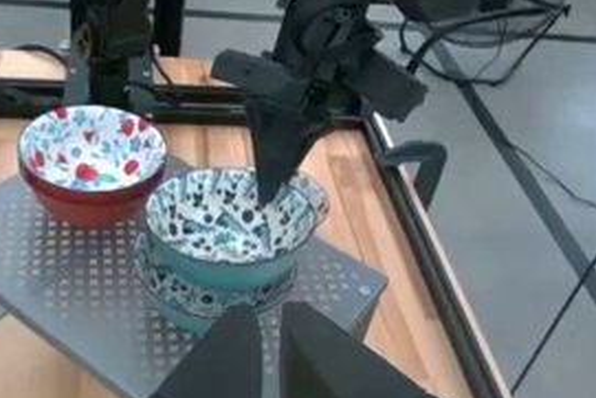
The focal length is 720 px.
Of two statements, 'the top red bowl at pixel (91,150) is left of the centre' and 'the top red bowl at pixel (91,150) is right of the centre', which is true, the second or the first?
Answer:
the first
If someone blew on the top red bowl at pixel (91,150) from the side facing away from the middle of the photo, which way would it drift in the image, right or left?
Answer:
right
